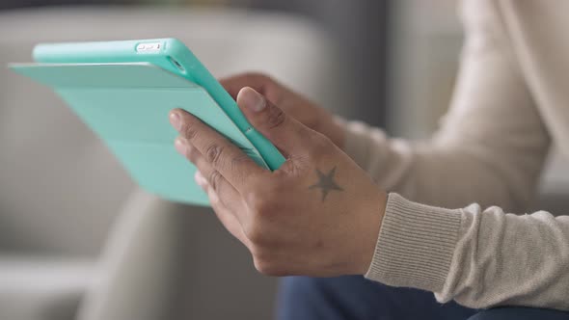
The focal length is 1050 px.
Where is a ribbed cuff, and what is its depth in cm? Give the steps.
Location: (415, 245)
Opposite edges: (393, 285), (434, 207)
Span in the image = sqrt((434 - 393)^2 + (285 - 207)^2) = 88 px
Physical span ≈ 6.4 cm
Depth = focal length * physical span / span in the image = 1050 * 6.4 / 88 = 76.4 cm
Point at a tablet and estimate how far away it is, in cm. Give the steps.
Location: (145, 106)
Opposite edges: (35, 48), (276, 168)
Span in the image = sqrt((276 - 35)^2 + (168 - 48)^2) = 269 px
Physical span ≈ 21.8 cm
Depth = focal length * physical span / span in the image = 1050 * 21.8 / 269 = 85.1 cm
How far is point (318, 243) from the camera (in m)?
0.765
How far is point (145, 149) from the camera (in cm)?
95.7
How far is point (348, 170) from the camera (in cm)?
77.4
